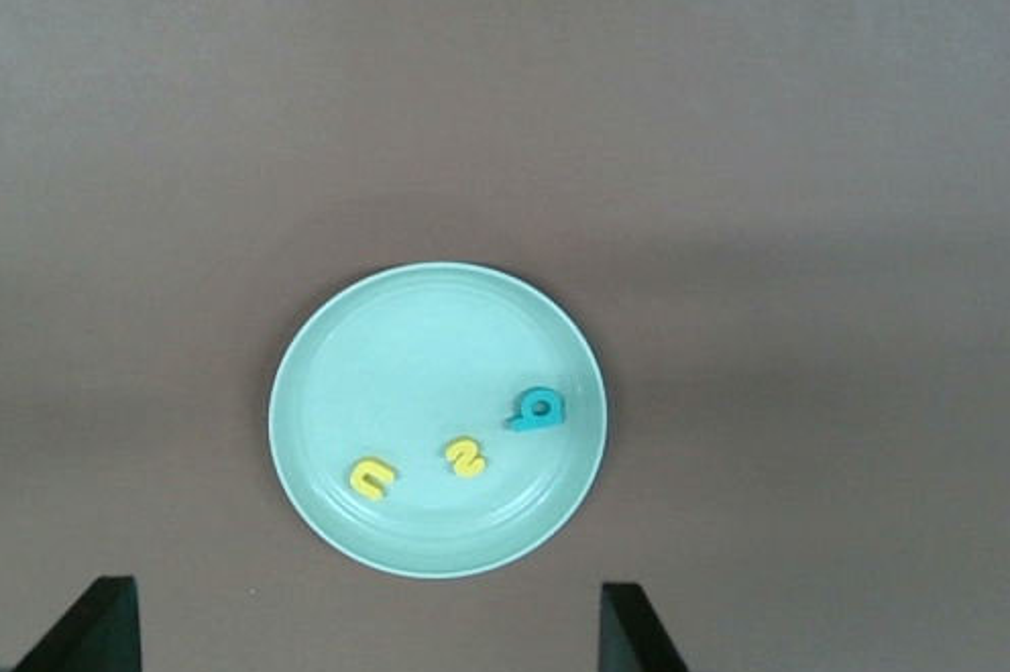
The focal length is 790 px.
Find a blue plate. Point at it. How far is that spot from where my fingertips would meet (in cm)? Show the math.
Where the fingertips would meet: pixel (376, 599), depth ≈ 16.4 cm
Blue plate: pixel (420, 359), depth ≈ 47.3 cm
Forward = object depth - fingertip depth = 47.3 - 16.4 = 30.9 cm
Right of the fingertips ≈ 0.6 cm
Down from the fingertips ≈ -3.2 cm
Total distance = √(forward² + right² + down²) = √(30.9² + 0.6² + (-3.2)²) = 31.1 cm
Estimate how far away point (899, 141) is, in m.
0.449
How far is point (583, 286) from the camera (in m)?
0.468
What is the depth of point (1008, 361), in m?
0.483
